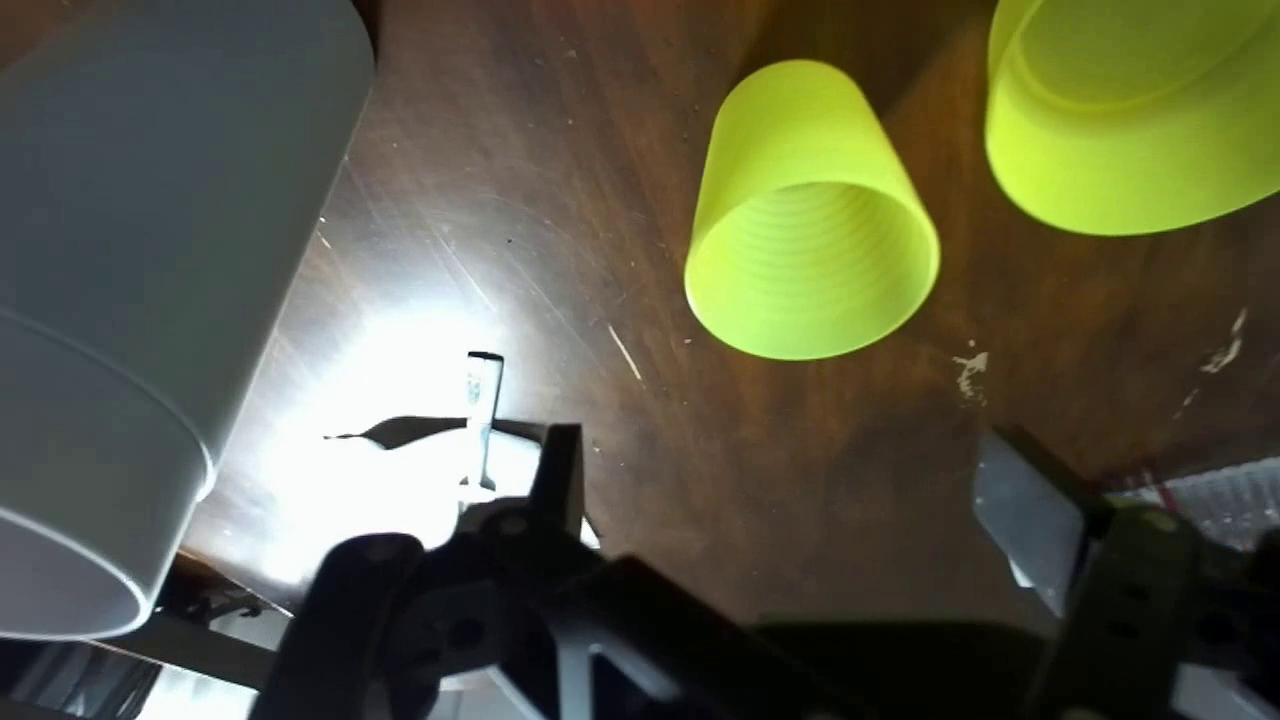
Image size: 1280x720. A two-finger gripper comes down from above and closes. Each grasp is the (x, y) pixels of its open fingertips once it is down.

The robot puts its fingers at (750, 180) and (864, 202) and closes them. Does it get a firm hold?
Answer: No

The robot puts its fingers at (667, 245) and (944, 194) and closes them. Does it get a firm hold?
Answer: Yes

